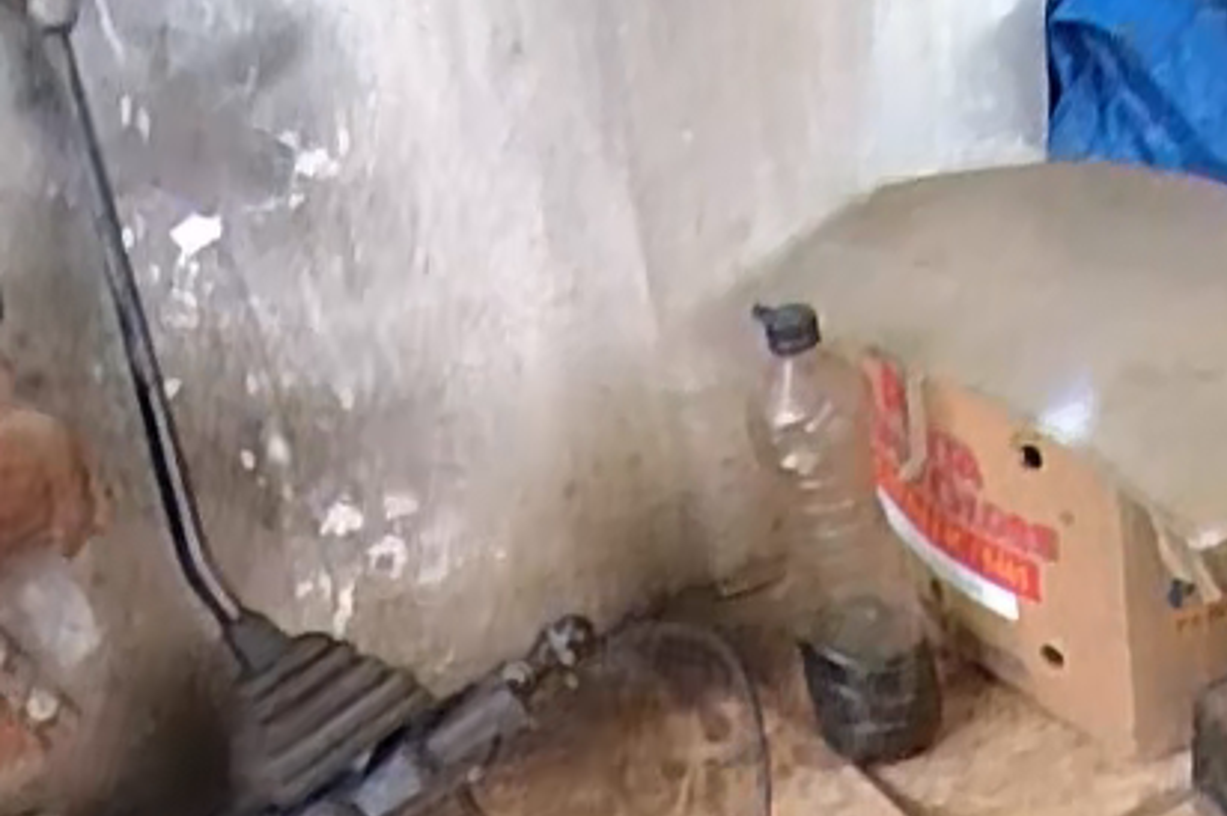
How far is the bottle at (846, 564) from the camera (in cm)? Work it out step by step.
Edge pixels: (802, 303), (890, 764)
True size ~ 29.7 cm
Size in pixels = sqrt((890 - 802)**2 + (764 - 303)**2) = 469 px
Focal length ~ 1740 px
Depth = focal length * true size / size in pixels = 1740 * 29.7 / 469 = 110.2 cm
